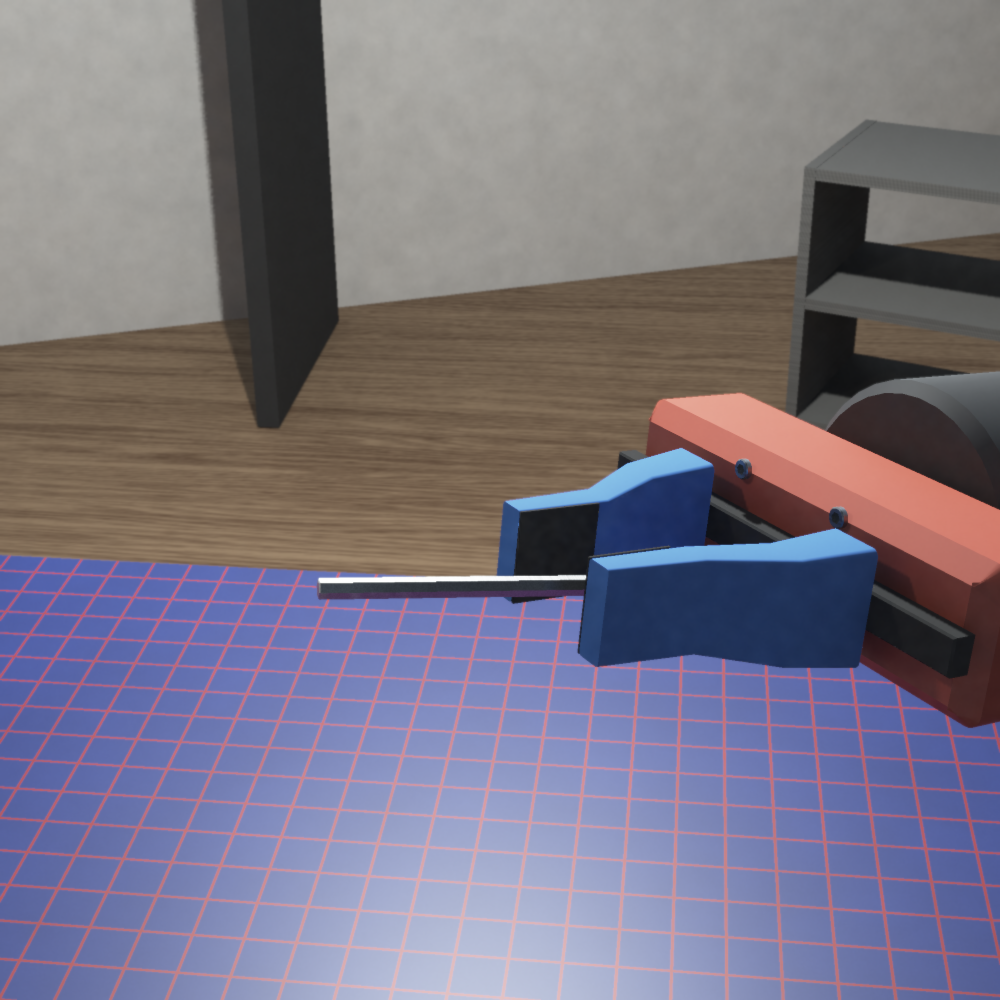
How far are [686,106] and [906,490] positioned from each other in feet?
9.945

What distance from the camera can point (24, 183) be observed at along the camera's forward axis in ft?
9.750

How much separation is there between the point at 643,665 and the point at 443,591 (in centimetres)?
46.3

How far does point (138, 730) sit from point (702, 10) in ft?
8.975

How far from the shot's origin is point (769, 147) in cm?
337.8

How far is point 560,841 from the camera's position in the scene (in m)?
0.674

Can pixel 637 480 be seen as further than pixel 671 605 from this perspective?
Yes

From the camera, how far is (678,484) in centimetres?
38.6

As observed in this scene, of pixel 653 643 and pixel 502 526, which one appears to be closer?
pixel 653 643

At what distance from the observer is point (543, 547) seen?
36.2cm

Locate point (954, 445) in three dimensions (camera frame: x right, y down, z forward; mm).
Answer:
(105, -13, 379)

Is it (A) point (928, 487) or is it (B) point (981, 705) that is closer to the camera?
(B) point (981, 705)

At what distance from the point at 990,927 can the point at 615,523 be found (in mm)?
339

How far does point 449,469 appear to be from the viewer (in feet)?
8.551

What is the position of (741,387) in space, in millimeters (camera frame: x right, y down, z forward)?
(424, -197, 2886)

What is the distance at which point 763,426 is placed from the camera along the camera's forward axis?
0.408 meters

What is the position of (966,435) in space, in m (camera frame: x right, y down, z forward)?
(0.106, -0.015, 0.375)

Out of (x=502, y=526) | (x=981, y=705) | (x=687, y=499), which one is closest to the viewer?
(x=981, y=705)

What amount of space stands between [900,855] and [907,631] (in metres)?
0.354

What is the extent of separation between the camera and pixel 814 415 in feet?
5.791

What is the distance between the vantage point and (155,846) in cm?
67.3

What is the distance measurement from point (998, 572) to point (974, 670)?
0.071 ft

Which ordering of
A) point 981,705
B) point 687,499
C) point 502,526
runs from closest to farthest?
point 981,705, point 502,526, point 687,499
